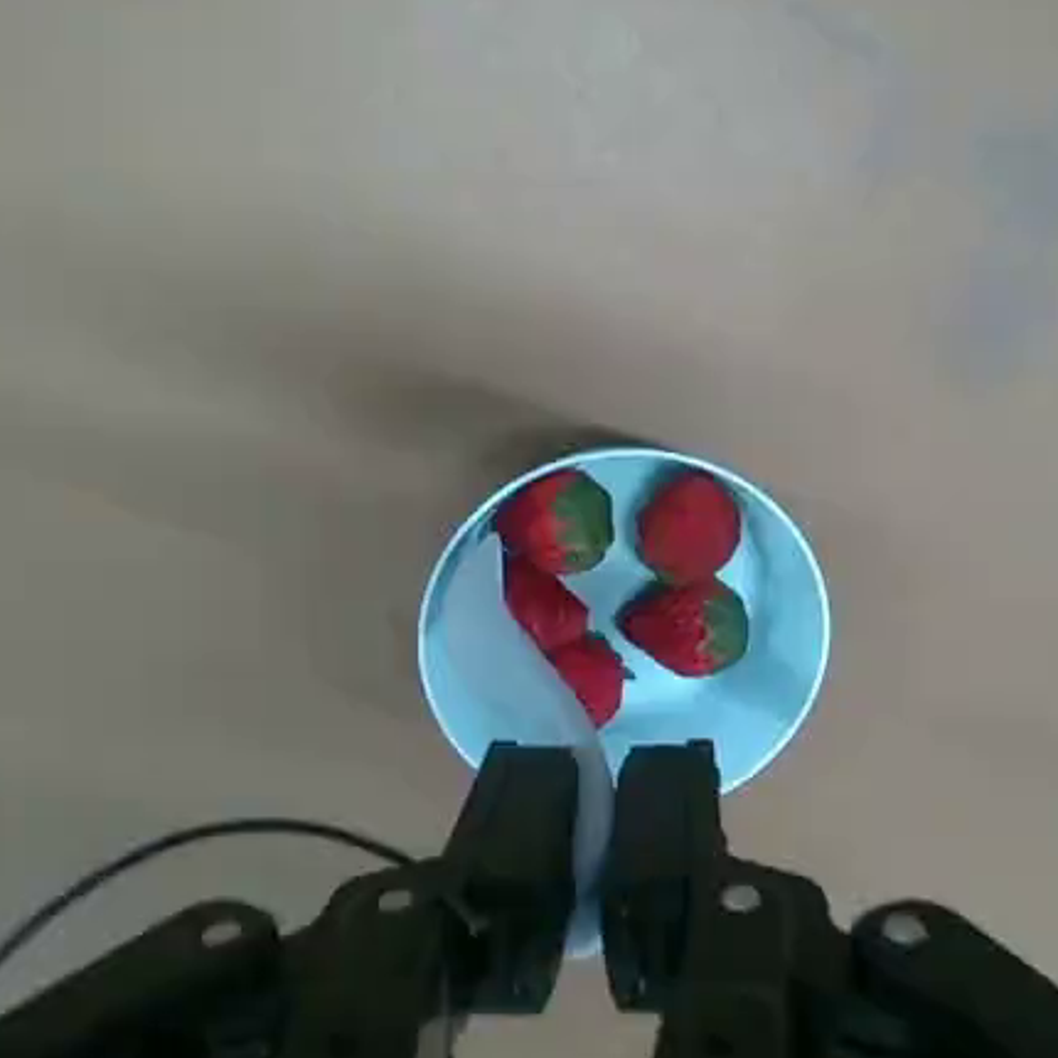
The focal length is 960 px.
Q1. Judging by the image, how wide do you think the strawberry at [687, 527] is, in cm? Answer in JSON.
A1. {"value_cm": 2.8}

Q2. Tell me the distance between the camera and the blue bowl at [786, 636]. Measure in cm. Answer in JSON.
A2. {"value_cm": 29.9}

